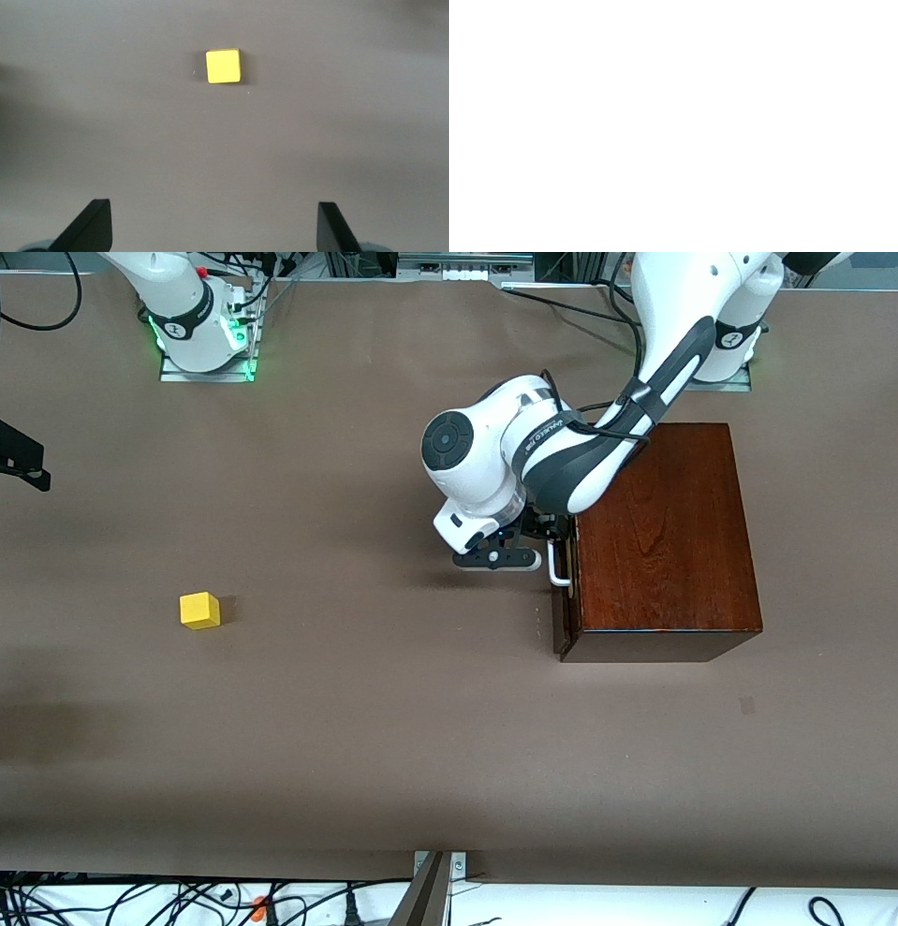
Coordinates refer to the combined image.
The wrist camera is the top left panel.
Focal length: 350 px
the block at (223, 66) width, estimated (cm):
5.5
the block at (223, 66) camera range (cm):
54.5
